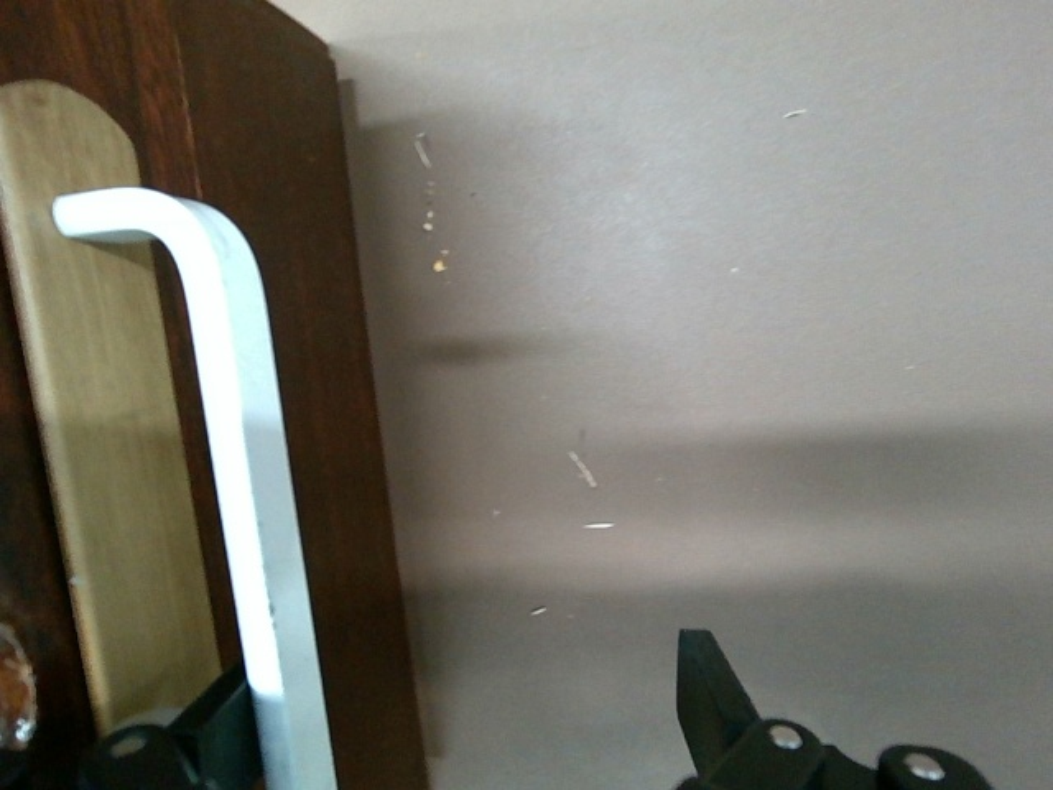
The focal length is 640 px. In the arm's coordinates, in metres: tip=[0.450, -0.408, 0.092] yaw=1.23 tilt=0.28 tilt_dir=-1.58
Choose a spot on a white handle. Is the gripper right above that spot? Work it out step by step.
White handle: at (239, 478)
Where the gripper would land: (572, 510)
Error right in the picture ~ -0.033 m
Error up in the picture ~ 0.055 m
Picture right, in the arm's axes = (cos(yaw), sin(yaw)) = (cos(1.23), sin(1.23)) = (0.334, 0.942)
Picture up, in the arm's axes = (-sin(yaw), cos(yaw)) = (-0.942, 0.334)
Move = error right * picture right + error up * picture up = -0.033 * (0.334, 0.942) + 0.055 * (-0.942, 0.334) = (-0.063, -0.013) m
New position = tip + move = (0.450, -0.408) + (-0.063, -0.013) = (0.387, -0.421) m
Length of the move = sqrt((-0.063)**2 + (-0.013)**2) = 0.064 m
Lined up (within 0.02 m)? 0.064 >= 0.02, so no
